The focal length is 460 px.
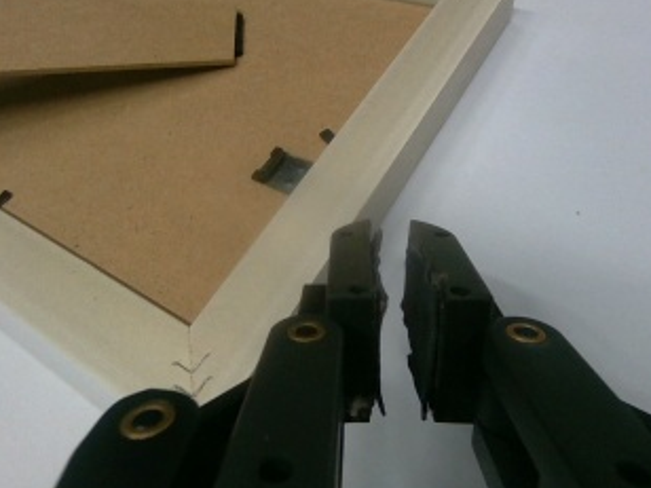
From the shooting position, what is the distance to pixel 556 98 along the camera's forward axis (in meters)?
0.166

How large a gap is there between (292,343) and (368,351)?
0.048ft

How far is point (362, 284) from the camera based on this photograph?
78mm

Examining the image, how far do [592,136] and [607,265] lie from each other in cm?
5.1

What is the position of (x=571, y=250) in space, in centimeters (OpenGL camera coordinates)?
(7.4, -0.2, -13.4)

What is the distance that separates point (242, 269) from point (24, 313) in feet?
0.212

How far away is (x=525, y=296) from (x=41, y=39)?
0.641ft

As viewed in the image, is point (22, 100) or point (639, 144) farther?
point (22, 100)

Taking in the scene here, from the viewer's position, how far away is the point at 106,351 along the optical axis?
4.86 inches

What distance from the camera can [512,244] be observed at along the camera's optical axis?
139 mm

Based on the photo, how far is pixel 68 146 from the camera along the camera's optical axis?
0.176m

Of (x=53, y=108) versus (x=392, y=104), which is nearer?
(x=392, y=104)

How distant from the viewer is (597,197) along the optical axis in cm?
14.2

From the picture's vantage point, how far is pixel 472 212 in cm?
14.7

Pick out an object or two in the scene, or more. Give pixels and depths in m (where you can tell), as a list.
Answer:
- small metal hanger (280, 170)
- stand (56, 36): 0.178 m

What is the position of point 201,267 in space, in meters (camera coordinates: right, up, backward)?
(-0.035, -0.007, -0.132)

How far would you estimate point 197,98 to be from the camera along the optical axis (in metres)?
0.177
